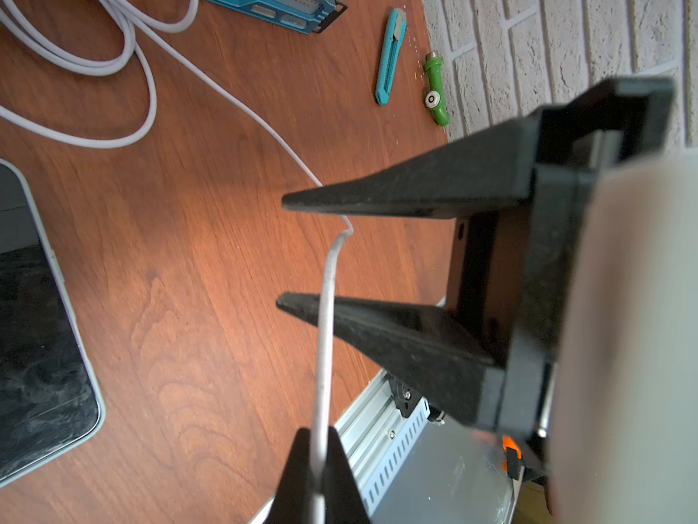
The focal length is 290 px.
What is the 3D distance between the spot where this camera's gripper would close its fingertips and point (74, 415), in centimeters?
15.7

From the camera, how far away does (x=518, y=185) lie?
83 mm

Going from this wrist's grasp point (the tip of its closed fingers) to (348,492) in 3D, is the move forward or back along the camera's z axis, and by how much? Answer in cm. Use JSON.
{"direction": "back", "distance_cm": 2.9}

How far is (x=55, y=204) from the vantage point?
0.155m

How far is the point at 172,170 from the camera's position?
20.5 centimetres

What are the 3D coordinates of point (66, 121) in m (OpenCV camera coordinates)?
(-0.170, -0.079, 0.161)

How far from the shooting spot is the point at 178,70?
214mm

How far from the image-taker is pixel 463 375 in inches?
3.61

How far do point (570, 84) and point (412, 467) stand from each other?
60.3 centimetres

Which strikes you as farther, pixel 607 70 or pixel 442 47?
pixel 442 47

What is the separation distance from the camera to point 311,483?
67 mm

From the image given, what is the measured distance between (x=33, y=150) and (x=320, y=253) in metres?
0.227

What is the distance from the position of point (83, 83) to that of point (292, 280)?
0.655 feet

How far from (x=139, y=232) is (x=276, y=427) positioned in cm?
19.1

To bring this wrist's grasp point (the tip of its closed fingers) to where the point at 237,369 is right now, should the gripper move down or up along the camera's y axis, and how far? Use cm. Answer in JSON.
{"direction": "down", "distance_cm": 3.1}

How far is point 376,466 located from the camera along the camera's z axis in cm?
36.4

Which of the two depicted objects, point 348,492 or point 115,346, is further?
point 115,346

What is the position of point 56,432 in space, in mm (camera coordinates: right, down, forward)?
(-160, 87, 141)

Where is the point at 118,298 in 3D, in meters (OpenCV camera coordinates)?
(-0.149, 0.022, 0.175)

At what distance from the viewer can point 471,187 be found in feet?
0.288

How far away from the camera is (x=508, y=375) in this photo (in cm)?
8.7

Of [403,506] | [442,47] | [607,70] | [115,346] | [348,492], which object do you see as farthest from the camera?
[442,47]

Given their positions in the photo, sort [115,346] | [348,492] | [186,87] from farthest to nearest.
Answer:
1. [186,87]
2. [115,346]
3. [348,492]

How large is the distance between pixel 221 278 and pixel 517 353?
0.681 feet

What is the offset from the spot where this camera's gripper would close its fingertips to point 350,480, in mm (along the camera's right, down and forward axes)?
(10, -5, -25)

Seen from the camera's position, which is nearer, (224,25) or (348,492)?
(348,492)

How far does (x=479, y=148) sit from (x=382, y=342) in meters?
0.062
